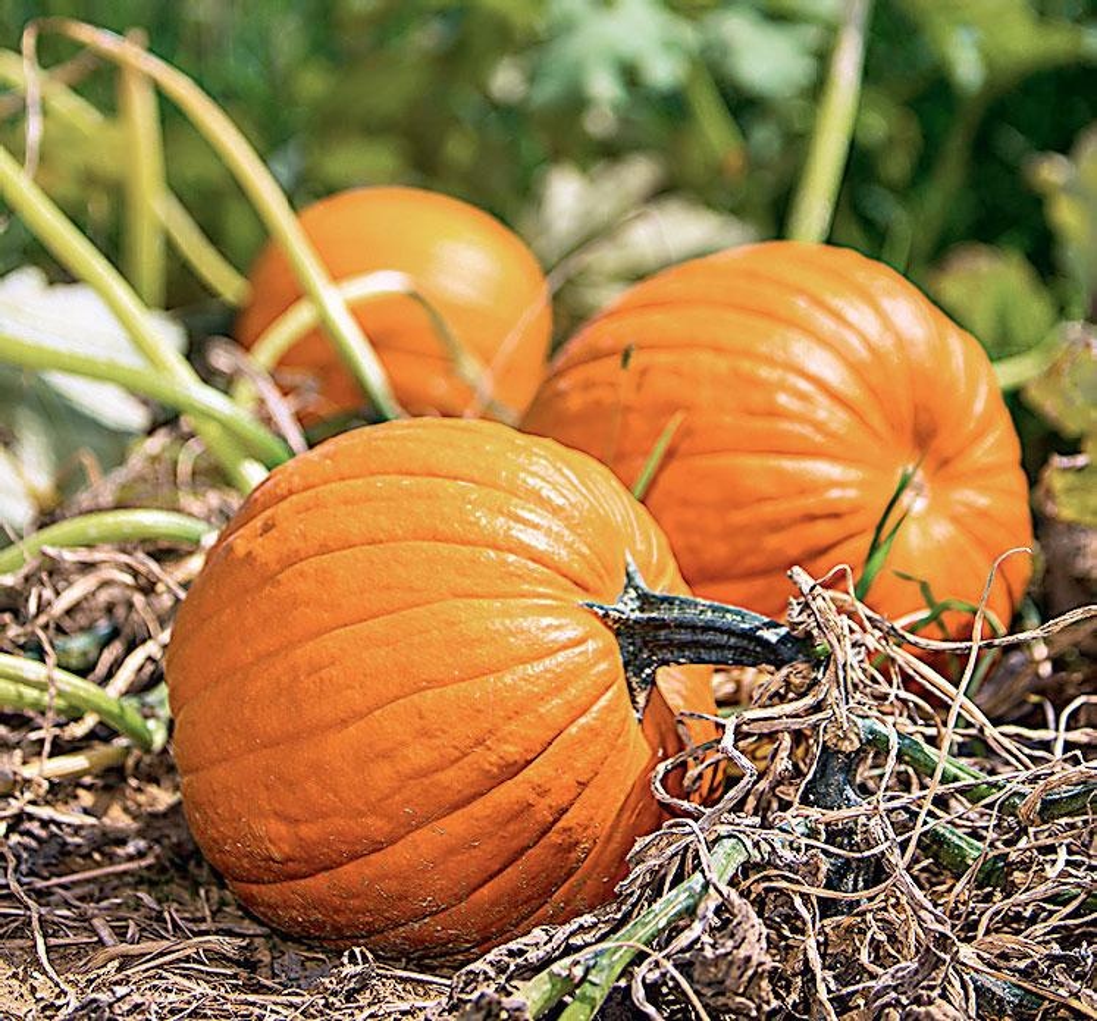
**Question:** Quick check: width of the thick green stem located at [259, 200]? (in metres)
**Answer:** 0.016 meters

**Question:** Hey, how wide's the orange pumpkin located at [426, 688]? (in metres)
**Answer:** 0.223 meters

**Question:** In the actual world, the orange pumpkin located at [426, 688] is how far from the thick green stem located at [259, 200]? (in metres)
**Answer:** 0.502 meters

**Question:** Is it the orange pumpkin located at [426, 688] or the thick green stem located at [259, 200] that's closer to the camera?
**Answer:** The orange pumpkin

